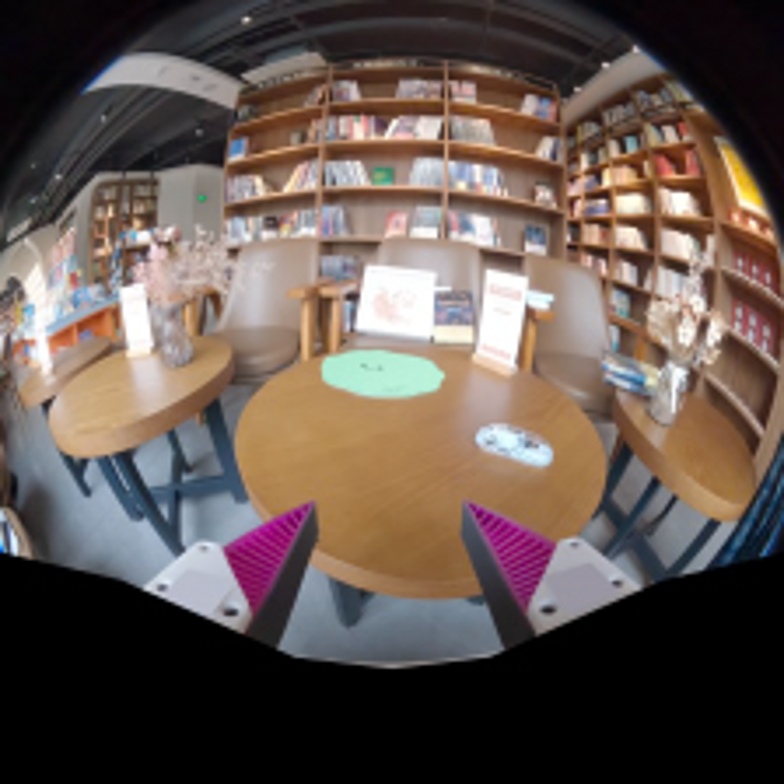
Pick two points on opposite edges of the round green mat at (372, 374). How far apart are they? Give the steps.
Real span ≈ 24.4 cm
Edges: (323, 374), (442, 374)
Span in the image = 442 − 323 = 119 px
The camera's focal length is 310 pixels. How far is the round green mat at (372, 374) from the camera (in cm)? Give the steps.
Depth = focal length × real span / span in the image = 310 × 24.4 / 119 = 63.6 cm
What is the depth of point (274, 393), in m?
0.527
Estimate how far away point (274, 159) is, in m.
1.731
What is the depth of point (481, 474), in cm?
37.1
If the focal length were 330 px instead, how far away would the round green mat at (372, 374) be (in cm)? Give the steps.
Depth = focal length × real span / span in the image = 330 × 24.4 / 119 = 67.7 cm
